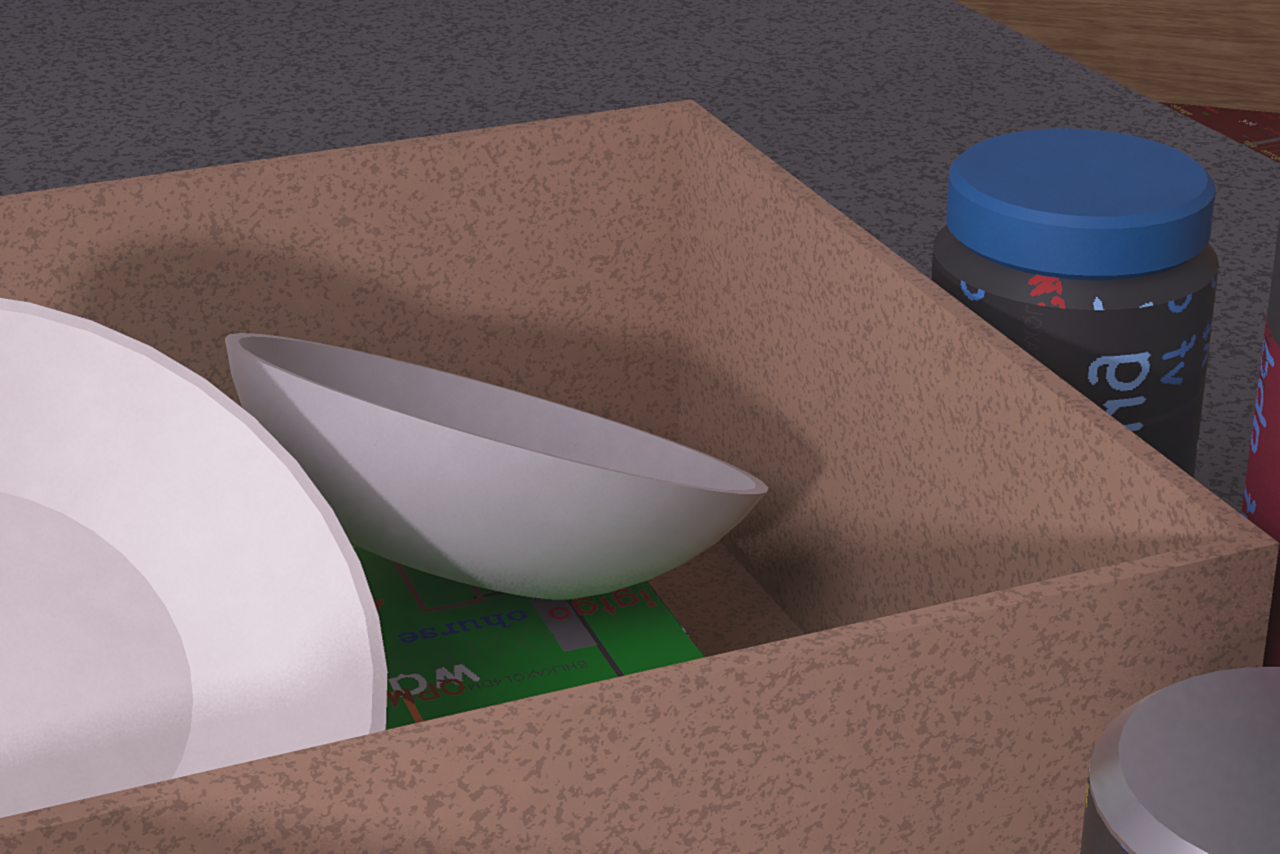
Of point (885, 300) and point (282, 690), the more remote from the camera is point (885, 300).
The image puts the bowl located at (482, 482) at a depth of 505 mm.
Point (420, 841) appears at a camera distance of 388 mm.
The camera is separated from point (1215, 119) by 3668 mm.
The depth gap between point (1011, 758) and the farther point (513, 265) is 212 mm.
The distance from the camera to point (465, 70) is 1044 mm.
